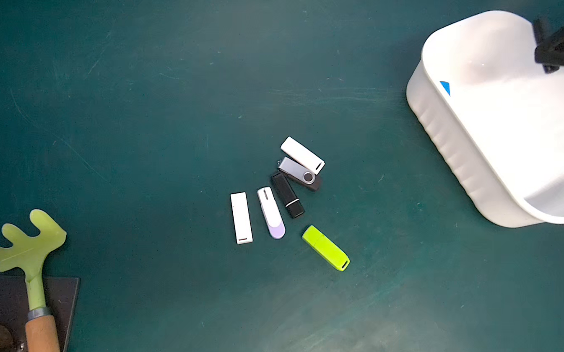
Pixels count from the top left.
Tell me the distance from the viewpoint to the surface at 29,183. Roughly is fine.

31 cm

I'm checking: the surface at 519,251 further than 16 cm from the camera?

Yes

Please give distance of the surface at 402,187 from the surface at 38,208. Roughly is fine.

42 cm

How far into the scene is the surface at 209,176, counting from the camera? Roughly is fine.

33 cm

Is the surface at 402,187 farther from the camera than the surface at 215,280, or is it the other way around?

The surface at 402,187

From this vantage point, how far off is the surface at 241,260? Roughly is fine.

30 cm

distance camera the surface at 38,208
Roughly is fine.

30 cm

